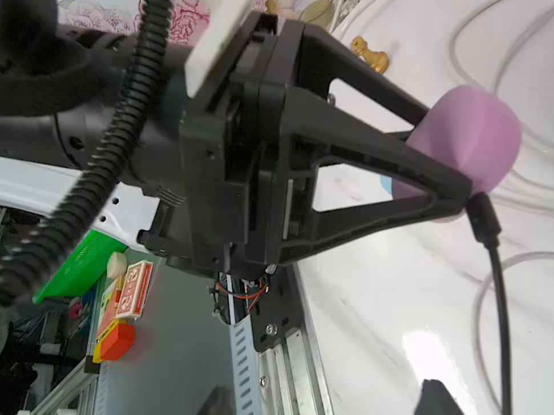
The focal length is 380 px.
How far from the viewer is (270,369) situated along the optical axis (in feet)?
1.34

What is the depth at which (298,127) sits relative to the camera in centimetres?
12.0

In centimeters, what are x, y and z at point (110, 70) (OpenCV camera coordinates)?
(-6.0, -4.7, 14.6)

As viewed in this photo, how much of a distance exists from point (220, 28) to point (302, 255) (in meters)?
0.08

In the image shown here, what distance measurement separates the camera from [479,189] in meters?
0.14

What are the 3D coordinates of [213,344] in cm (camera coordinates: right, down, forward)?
(-7.9, 16.3, 50.7)

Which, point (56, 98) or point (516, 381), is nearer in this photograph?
point (56, 98)

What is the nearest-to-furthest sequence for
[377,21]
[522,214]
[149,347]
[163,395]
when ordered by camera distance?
[522,214] < [377,21] < [163,395] < [149,347]

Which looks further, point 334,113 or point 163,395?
point 163,395

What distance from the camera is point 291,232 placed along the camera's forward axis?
5.78 inches

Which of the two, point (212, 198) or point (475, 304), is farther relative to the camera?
point (475, 304)

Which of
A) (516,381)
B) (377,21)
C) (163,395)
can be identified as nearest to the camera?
(516,381)

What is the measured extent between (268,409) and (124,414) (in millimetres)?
334

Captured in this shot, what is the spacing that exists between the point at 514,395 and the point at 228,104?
9.61 inches

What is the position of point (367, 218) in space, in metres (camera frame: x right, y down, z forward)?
(0.036, 0.004, 0.149)

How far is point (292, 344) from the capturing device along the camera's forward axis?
1.307 ft

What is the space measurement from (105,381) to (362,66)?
73.0 cm

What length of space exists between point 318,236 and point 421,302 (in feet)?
0.63

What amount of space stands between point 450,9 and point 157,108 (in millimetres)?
372

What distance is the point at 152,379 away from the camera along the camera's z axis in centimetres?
59.2

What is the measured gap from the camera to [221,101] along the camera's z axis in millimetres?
125

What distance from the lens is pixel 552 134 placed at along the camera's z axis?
0.27 m

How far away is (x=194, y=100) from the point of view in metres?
0.12
